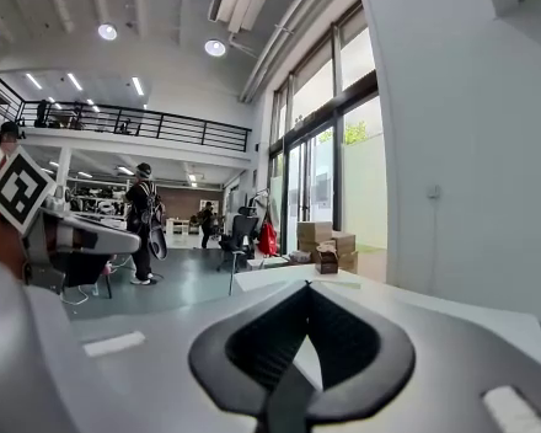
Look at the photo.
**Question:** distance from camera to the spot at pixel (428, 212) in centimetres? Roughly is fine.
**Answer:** About 96 cm.

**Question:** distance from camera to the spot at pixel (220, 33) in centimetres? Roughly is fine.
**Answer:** About 355 cm.

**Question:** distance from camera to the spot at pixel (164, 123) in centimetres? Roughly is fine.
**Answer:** About 457 cm.

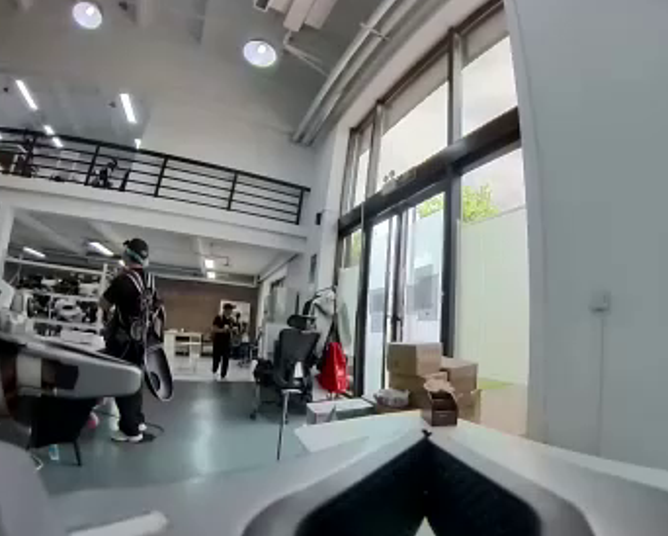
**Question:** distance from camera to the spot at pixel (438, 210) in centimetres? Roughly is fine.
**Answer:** About 262 cm.

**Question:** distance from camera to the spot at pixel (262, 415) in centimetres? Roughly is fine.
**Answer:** About 328 cm.

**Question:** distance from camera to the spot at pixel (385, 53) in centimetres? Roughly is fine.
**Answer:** About 353 cm.

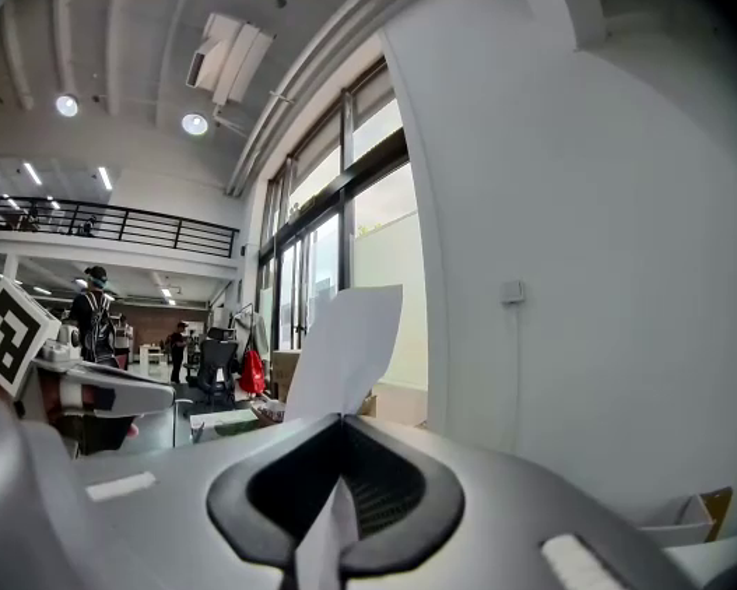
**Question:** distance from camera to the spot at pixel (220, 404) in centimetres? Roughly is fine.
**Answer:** About 221 cm.

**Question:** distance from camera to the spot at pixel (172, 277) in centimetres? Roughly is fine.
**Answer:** About 390 cm.

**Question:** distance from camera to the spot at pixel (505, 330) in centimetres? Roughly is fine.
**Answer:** About 74 cm.

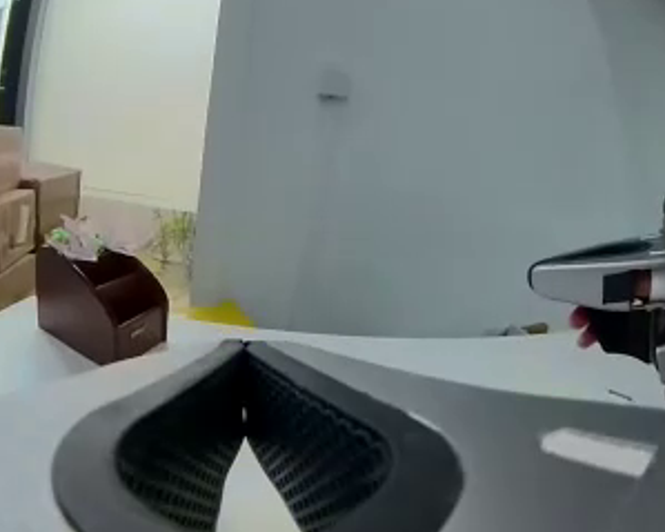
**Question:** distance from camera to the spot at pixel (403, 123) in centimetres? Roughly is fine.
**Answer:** About 100 cm.

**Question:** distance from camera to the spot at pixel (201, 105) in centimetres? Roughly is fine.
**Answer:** About 110 cm.

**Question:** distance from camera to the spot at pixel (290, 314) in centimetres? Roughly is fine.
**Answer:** About 112 cm.

